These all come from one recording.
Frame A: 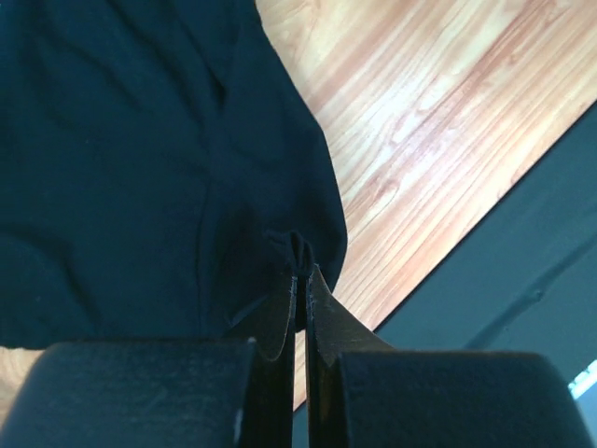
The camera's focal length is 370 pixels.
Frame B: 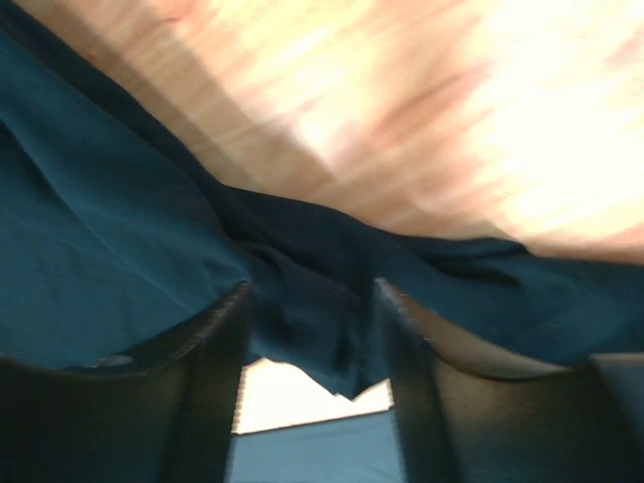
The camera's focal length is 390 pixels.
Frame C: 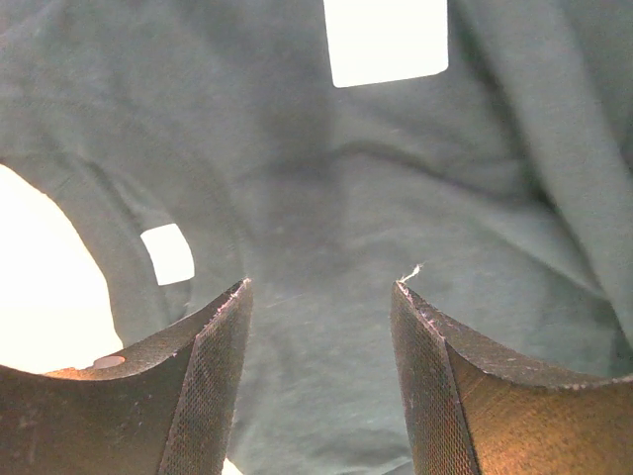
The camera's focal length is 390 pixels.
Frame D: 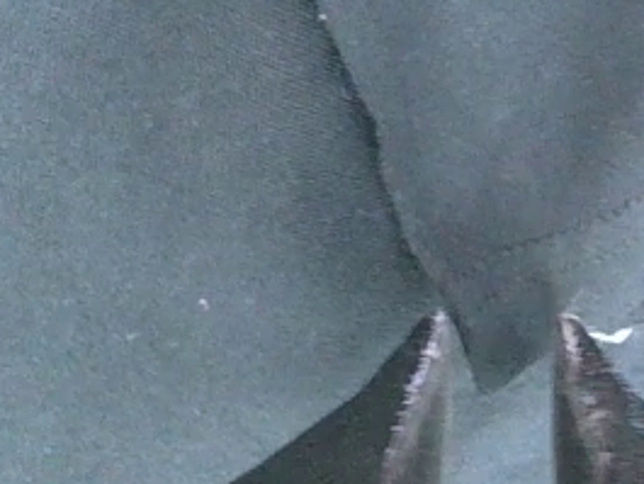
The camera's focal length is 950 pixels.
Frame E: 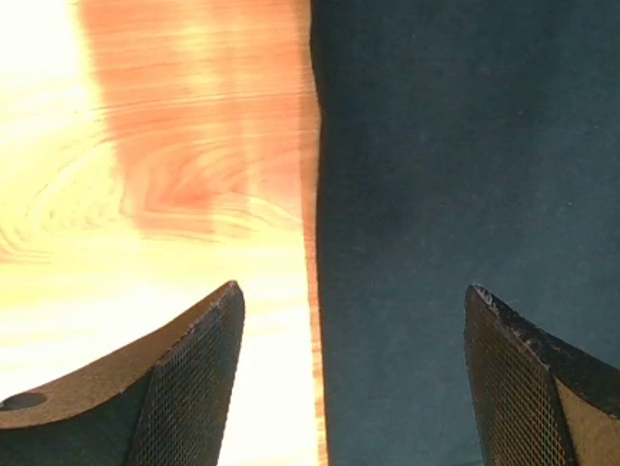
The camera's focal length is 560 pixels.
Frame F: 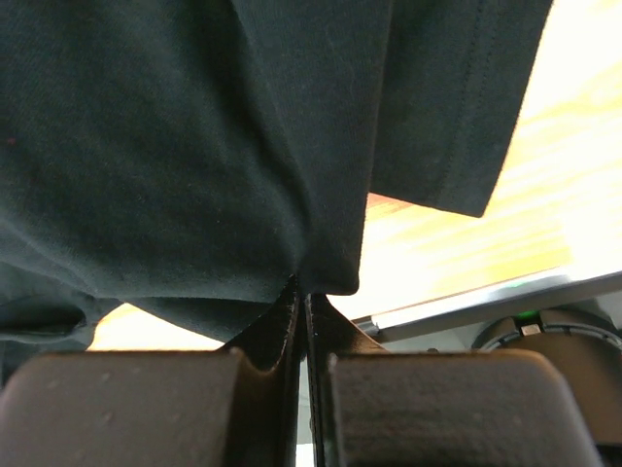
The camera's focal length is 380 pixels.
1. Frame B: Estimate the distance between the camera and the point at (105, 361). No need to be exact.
3 inches
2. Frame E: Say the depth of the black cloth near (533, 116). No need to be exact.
6 inches
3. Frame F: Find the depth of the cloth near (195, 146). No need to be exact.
6 inches
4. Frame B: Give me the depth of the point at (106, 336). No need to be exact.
11 inches
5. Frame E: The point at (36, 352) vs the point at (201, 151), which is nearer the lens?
the point at (201, 151)
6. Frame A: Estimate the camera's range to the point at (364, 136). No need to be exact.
9 inches
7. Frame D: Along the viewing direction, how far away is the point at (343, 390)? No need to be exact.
6 inches
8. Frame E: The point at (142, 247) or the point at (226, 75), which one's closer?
the point at (226, 75)
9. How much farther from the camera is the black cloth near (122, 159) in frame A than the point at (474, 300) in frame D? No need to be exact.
3 inches
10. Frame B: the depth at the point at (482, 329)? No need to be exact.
7 inches
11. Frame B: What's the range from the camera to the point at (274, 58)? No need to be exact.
7 inches
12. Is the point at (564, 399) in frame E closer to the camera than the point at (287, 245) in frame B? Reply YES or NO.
YES
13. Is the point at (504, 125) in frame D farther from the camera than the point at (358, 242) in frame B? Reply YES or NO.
NO
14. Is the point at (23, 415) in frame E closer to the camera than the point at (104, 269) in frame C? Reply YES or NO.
YES
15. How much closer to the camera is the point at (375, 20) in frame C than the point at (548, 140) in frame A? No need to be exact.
2 inches
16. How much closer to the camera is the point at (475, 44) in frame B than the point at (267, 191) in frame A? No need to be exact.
3 inches
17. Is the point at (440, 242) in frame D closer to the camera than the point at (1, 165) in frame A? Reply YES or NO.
YES
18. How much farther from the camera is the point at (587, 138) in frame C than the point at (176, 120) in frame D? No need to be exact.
2 inches
